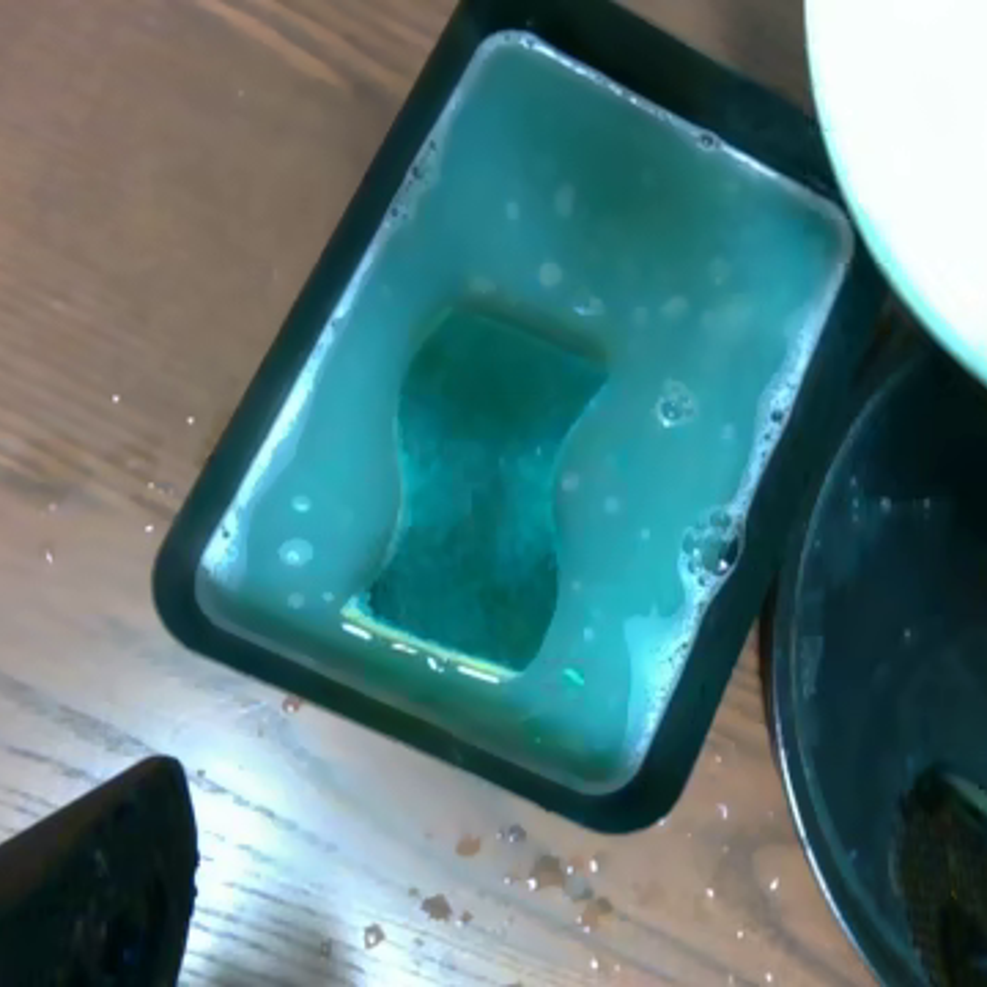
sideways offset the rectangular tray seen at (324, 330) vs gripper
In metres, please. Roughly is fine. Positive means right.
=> -0.08
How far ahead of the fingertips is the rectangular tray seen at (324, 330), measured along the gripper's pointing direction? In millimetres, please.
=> 250
